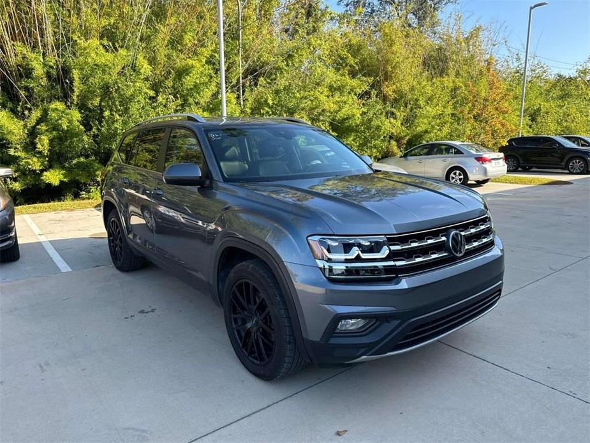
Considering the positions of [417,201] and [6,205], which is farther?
[6,205]

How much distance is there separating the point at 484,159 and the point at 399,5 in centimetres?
2561

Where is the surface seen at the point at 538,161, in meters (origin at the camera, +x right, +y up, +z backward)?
(10.29, 2.52, -18.33)

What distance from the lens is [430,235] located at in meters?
2.56

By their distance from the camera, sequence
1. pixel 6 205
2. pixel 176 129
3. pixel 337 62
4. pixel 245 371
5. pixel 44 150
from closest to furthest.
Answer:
1. pixel 245 371
2. pixel 176 129
3. pixel 6 205
4. pixel 44 150
5. pixel 337 62

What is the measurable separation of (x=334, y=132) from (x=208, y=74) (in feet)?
15.0

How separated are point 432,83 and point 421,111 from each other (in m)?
1.96

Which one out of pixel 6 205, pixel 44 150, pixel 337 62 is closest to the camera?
pixel 6 205

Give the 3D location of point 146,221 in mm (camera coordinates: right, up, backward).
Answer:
(-1440, 3, -4207)

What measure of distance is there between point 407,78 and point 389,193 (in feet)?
48.8

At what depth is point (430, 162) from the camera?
44.0 feet

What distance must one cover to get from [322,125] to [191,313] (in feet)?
32.7

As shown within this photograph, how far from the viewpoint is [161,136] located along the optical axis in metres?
4.28

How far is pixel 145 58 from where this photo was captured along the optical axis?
34.8 ft

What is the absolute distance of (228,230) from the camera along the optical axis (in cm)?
296

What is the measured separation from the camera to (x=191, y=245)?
3.47 meters

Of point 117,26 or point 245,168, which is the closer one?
point 245,168

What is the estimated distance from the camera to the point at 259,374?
2816 millimetres

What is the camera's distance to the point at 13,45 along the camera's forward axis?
31.3ft

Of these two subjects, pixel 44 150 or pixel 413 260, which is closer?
pixel 413 260

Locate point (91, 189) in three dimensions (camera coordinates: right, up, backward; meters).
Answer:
(-5.11, 0.79, -10.91)

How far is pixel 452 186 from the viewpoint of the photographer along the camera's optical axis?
3.36 meters

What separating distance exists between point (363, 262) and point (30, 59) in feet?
32.5
